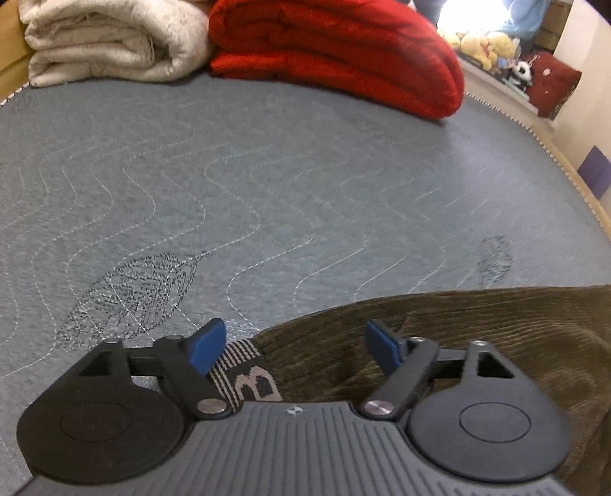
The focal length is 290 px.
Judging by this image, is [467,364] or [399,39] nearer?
[467,364]

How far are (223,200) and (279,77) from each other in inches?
16.06

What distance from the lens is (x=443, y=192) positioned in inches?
15.57

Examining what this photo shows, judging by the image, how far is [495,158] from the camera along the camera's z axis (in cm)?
57.9

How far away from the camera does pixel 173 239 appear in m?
0.24

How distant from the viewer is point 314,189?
0.33m

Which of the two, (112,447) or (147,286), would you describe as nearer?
(112,447)

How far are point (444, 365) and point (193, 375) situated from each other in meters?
0.08

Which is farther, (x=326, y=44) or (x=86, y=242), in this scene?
(x=326, y=44)

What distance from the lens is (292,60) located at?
482 millimetres

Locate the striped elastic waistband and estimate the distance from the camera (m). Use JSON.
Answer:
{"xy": [248, 366], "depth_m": 0.163}

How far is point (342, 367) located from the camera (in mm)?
185

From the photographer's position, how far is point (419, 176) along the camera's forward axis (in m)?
0.41

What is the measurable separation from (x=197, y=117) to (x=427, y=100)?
0.50 metres

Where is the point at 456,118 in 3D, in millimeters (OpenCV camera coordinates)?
(473, -415, 675)

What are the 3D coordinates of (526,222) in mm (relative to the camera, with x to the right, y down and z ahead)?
(451, -69, 423)

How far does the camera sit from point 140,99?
0.41 metres

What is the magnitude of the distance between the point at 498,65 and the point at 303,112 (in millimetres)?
1321
